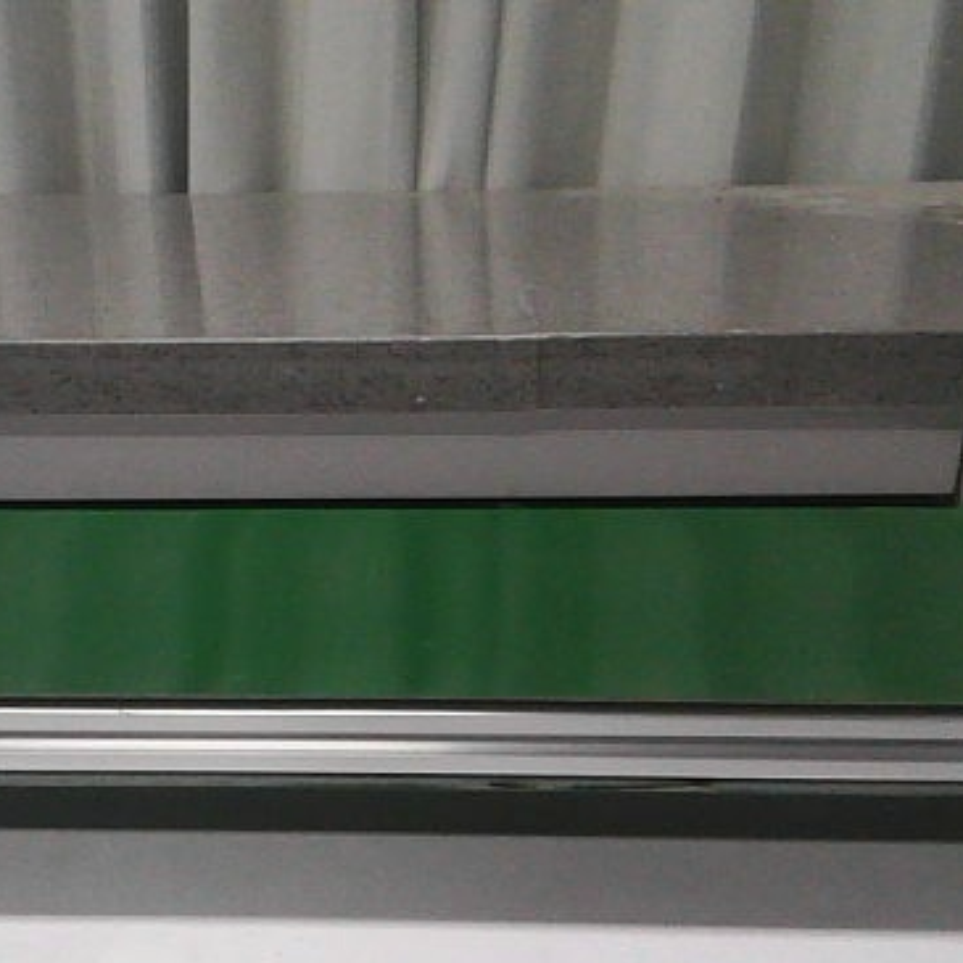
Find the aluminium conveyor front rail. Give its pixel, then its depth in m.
(225, 742), 0.366 m
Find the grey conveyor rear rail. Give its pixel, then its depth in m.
(645, 465), 0.680 m
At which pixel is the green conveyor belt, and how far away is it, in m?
(903, 608), 0.403 m
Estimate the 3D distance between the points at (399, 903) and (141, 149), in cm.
102.5
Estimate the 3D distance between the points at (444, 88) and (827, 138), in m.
0.38
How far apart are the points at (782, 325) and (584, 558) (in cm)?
27.5
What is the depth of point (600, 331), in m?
0.64
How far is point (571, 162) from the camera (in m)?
1.25
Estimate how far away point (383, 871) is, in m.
0.40
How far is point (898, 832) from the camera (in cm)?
41.0
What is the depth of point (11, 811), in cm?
43.1
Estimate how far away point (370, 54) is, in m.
1.17
